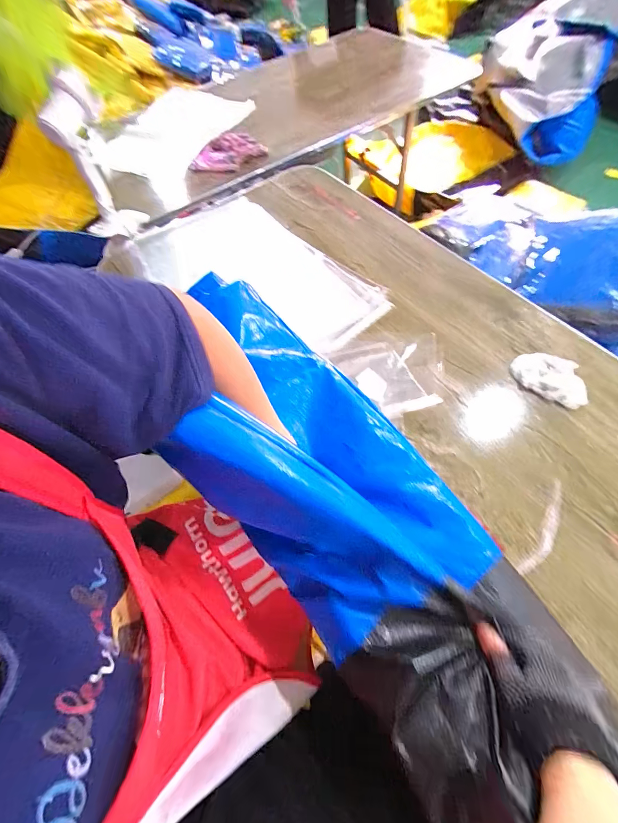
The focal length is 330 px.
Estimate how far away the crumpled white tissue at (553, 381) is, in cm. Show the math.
Edges: (509, 365), (588, 397)
Physical size ≈ 12.9 cm
Apparent size = √((588 − 509)² + (397 − 365)²) = 85 px
Depth = focal length × physical size ÷ apparent size = 330 × 12.9 ÷ 85 = 50.1 cm
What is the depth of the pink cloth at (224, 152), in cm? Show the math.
Edges: (193, 171), (254, 139)
Physical size ≈ 18.3 cm
Apparent size = √((254 − 193)² + (171 − 139)²) = 69 px
Depth = focal length × physical size ÷ apparent size = 330 × 18.3 ÷ 69 = 87.5 cm
